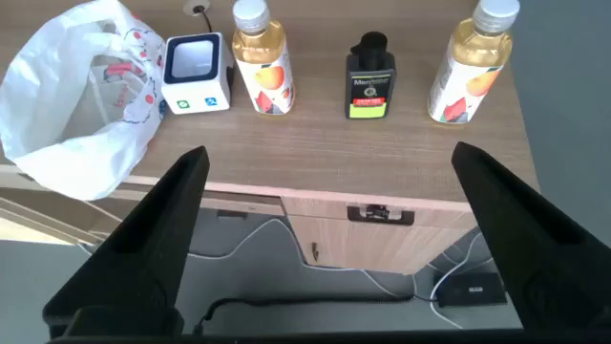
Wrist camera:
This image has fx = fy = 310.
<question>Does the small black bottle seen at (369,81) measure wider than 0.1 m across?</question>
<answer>No</answer>
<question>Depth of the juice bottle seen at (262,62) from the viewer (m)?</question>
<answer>0.383 m</answer>
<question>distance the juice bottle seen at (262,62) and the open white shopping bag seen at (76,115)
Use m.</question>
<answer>0.370 m</answer>
